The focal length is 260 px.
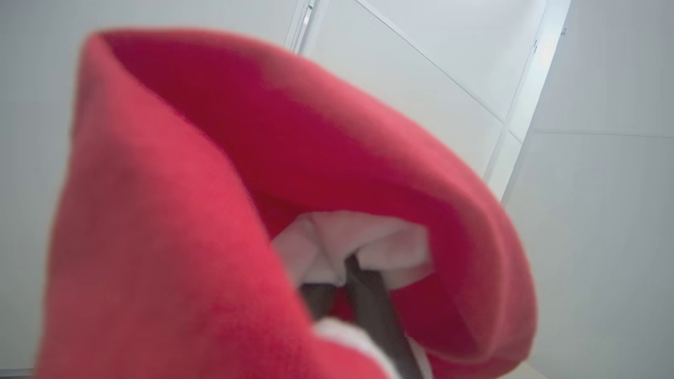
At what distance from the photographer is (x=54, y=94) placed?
0.472 meters

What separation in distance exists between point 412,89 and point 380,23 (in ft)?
0.655

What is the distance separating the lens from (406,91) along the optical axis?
772mm

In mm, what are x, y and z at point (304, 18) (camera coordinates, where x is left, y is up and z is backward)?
(76, 410, -620)

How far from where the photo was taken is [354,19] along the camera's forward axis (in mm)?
665

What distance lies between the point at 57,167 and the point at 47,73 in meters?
0.183

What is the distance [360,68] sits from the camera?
2.334 feet

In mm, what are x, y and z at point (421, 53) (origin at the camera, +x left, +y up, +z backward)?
(-254, 400, -762)

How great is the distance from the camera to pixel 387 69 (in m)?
0.742

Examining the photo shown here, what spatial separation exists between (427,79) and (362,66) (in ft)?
0.733

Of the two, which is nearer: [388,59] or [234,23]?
[234,23]

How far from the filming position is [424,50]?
762mm

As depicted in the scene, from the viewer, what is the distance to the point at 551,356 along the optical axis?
598mm

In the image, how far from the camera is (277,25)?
0.605 metres

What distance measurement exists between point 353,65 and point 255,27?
0.259 meters

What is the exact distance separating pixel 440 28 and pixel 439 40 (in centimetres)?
3.4

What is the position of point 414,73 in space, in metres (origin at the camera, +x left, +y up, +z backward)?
(-0.233, 0.343, -0.770)

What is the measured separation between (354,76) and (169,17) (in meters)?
0.435

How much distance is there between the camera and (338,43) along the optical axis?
2.200ft

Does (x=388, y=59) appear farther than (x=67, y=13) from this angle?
Yes
